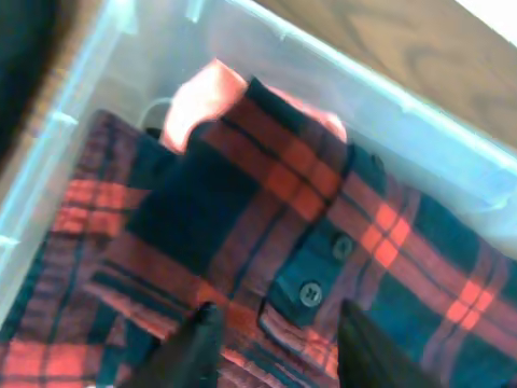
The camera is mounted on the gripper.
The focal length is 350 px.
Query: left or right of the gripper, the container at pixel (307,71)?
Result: Right
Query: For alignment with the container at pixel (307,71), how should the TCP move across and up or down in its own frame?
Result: Right 2 centimetres, up 5 centimetres
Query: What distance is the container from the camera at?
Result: 20 centimetres
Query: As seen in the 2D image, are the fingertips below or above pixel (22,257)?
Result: Below
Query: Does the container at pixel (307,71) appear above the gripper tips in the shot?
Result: Yes
